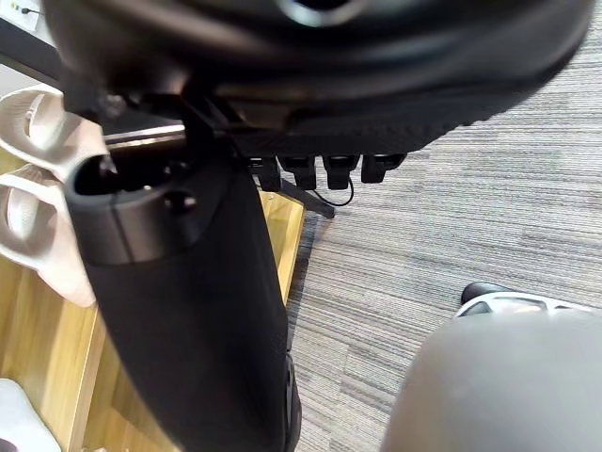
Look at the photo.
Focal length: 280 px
### Looking at this photo, what's the depth of the surface at <358, 226>?
It's 65.0 centimeters away.

### Would you say the surface at <428, 429> or the surface at <484, 263> is farther from the camera?
The surface at <484, 263>, by depth.

### Give me the range from the camera to the surface at <482, 136>.
The depth is 55.6 centimeters.

### The surface at <358, 226> to the surface at <356, 286>, how far?
Roughly 13.6 centimeters in a straight line.

### Find the depth of the surface at <356, 286>.
The depth is 63.1 centimeters.

### What is the distance between the camera and the surface at <500, 326>?
It's 11.9 centimeters away.

